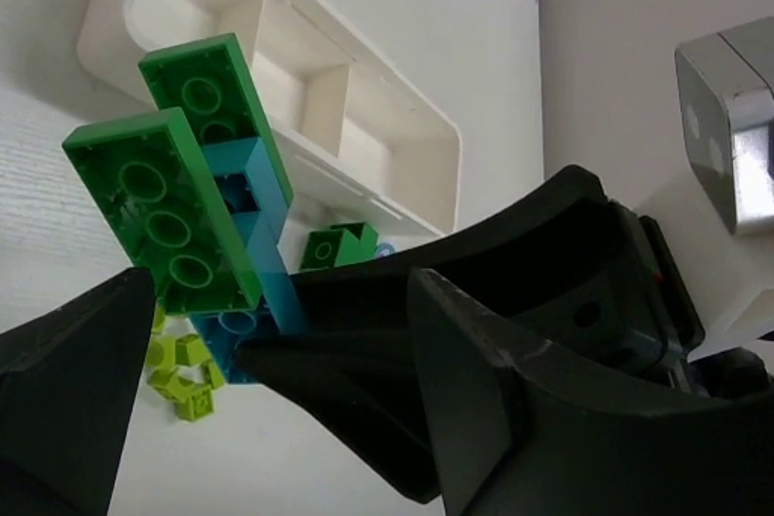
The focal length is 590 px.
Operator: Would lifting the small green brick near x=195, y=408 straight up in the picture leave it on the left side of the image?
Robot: Yes
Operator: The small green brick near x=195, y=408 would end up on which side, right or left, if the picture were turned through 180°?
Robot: Right
